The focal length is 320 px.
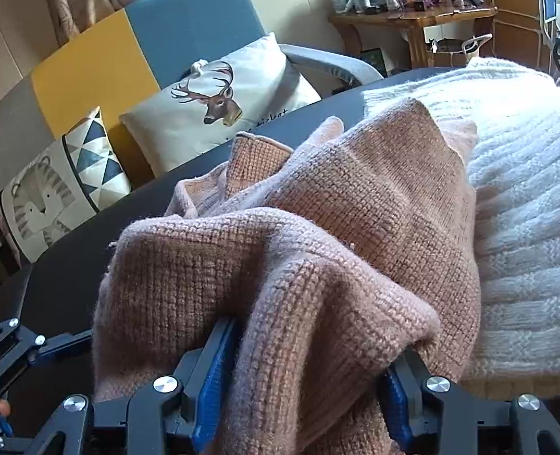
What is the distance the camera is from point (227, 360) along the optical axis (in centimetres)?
9.6

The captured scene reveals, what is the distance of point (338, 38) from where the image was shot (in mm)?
1201

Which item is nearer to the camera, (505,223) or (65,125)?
(505,223)

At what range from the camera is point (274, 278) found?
9.8 centimetres

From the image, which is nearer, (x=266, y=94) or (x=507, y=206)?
(x=507, y=206)

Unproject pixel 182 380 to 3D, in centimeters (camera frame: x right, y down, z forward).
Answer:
(-2.8, 4.3, 8.0)

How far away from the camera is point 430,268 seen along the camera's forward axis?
131mm

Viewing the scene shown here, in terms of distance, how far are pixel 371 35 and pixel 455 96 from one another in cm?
110.4

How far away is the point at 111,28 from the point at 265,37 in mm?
493

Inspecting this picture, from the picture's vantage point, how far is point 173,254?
11.0 centimetres

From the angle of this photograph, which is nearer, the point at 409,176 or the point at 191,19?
the point at 409,176

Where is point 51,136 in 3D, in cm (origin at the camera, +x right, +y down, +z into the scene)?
(-72.4, -29.0, 78.6)

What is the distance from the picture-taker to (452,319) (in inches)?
4.80

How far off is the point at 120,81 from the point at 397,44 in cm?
116.7

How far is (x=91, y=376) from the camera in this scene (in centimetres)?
25.3

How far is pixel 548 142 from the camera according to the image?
150 millimetres

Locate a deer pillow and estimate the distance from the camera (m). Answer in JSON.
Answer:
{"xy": [221, 111], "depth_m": 0.783}

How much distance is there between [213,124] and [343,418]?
78.8 cm

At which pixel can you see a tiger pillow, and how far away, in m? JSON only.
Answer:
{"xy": [54, 195], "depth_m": 0.758}
